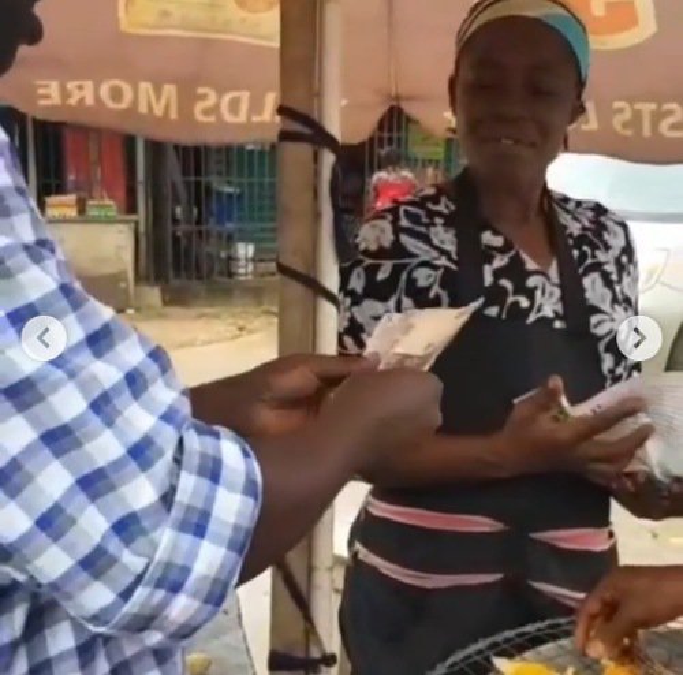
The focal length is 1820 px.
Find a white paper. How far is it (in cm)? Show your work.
Position in the image: (417, 336)
Opposite edges: (366, 353), (480, 304)
Apparent size = √((480 - 366)² + (353 - 304)²) = 124 px
Physical size ≈ 14.0 cm
Distance = focal length × physical size / apparent size = 1820 × 14.0 / 124 = 205.5 cm
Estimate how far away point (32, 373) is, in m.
1.485
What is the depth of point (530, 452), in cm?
226.5
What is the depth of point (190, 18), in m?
3.010
